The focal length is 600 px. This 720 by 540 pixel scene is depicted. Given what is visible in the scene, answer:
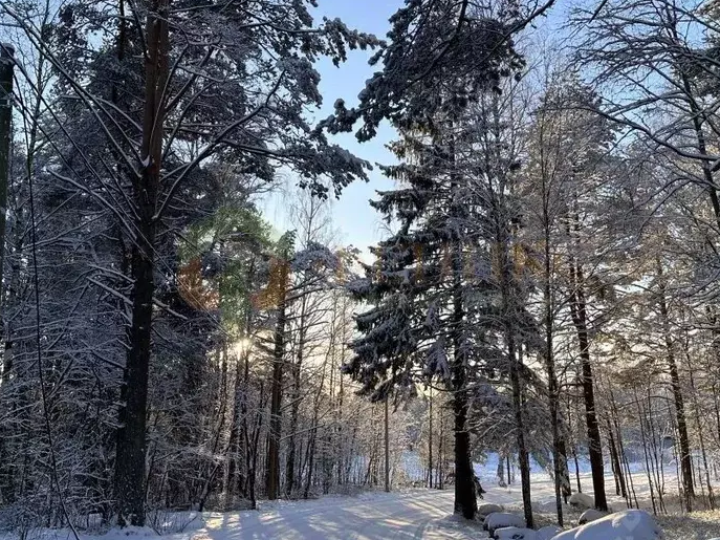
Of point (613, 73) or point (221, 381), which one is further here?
point (221, 381)

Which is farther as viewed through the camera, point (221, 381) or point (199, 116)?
point (221, 381)

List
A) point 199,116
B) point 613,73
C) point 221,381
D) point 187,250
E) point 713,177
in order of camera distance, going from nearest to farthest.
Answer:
point 613,73
point 713,177
point 199,116
point 187,250
point 221,381

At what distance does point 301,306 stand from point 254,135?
13.2 metres

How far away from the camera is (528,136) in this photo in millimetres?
13437

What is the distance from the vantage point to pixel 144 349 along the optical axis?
11.1m

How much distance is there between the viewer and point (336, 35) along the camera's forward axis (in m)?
11.9

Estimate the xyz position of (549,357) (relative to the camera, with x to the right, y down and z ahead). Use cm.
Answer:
(397, 182, 1248)

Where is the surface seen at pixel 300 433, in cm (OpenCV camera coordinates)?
(-298, 818, 2999)

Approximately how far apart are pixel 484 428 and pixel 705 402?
25.9ft

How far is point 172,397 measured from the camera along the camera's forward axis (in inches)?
715

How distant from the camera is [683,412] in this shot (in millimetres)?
20012

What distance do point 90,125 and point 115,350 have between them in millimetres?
5215

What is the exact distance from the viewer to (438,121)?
11.8m

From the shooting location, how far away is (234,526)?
1220cm

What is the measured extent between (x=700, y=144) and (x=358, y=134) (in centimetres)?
636

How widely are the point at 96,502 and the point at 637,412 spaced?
19.5 m

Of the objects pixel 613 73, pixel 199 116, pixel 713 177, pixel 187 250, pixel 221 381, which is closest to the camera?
pixel 613 73

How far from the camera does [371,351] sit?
1754 centimetres

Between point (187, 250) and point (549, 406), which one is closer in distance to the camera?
point (549, 406)

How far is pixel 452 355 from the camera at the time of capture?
16097 millimetres

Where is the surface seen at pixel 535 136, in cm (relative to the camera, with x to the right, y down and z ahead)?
(393, -299, 1333)

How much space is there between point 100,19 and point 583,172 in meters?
10.5
